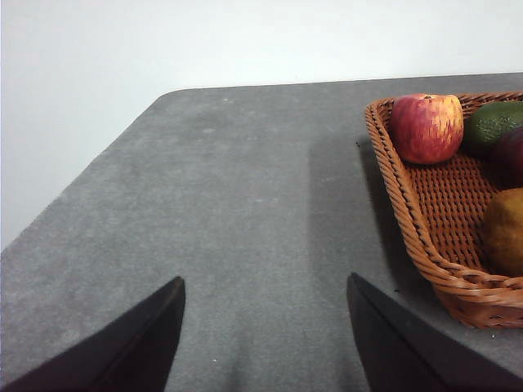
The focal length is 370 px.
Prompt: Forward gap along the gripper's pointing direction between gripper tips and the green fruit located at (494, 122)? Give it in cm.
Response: 26.0

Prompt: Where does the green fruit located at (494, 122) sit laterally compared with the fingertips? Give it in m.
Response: right by 0.220

